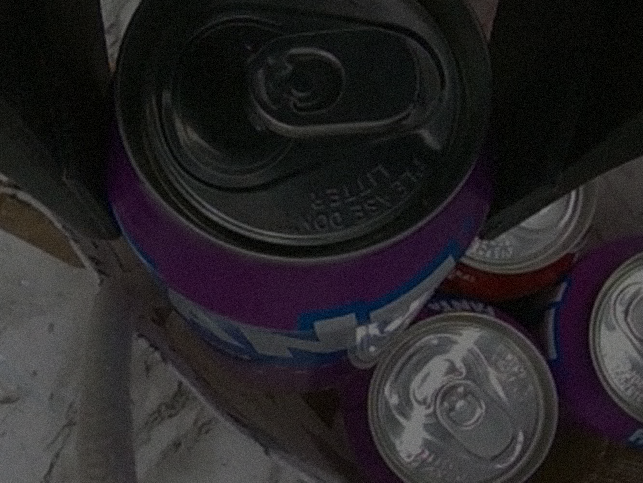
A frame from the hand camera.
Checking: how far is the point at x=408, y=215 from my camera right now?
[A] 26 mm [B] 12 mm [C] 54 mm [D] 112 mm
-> [D]
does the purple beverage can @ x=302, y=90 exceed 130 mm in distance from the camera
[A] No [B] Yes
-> [A]
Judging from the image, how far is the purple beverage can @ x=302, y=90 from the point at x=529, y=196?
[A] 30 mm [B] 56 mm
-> [B]
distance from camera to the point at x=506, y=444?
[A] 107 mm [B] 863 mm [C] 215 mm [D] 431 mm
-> [C]
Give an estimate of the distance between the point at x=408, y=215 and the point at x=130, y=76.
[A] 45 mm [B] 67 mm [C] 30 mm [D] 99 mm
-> [A]
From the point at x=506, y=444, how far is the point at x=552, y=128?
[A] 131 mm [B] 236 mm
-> [A]
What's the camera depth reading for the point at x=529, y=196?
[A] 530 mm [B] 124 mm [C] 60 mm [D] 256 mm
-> [B]
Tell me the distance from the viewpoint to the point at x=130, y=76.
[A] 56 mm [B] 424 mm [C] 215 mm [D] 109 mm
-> [D]
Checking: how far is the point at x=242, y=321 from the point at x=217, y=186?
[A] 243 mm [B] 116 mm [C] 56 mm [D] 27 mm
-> [D]
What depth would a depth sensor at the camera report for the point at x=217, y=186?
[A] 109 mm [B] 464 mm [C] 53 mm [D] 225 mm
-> [A]
